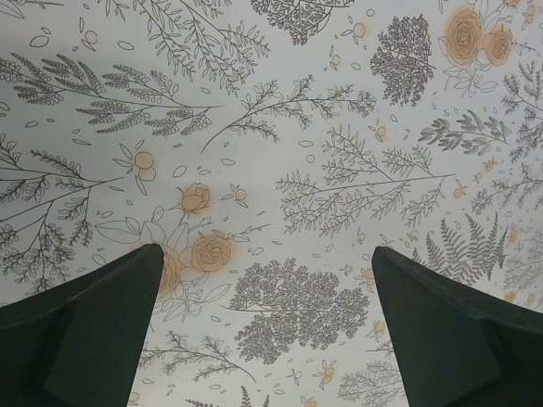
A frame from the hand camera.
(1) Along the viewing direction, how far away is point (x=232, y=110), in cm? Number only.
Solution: 22.3
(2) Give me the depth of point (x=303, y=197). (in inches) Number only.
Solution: 10.2
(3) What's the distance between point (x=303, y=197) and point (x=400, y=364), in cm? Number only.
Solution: 15.2
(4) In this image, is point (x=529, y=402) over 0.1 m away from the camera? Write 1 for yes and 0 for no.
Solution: 0
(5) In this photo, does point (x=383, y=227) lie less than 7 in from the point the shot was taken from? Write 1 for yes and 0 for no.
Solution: 0
